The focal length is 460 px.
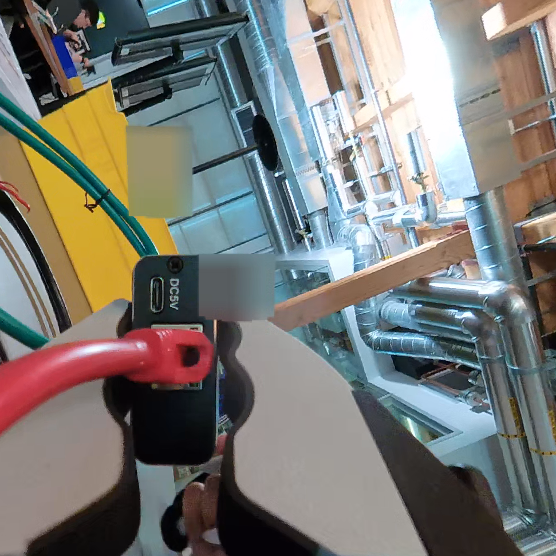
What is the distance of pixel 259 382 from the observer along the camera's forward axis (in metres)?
0.094

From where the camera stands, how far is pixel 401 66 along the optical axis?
15.026ft

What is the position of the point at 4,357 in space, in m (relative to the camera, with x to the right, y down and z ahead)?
(-0.111, 0.033, 0.164)

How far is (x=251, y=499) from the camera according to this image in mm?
67

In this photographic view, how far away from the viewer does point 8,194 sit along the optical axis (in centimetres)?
22.6

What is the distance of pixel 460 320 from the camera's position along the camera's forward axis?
315.1 cm

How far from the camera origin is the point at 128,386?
0.319 feet

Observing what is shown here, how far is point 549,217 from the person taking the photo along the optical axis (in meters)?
3.227

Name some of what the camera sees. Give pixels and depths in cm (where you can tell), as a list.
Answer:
- red ethernet cord (7,388)
- black switch (173,412): 11.0 cm

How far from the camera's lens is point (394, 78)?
4.686 m
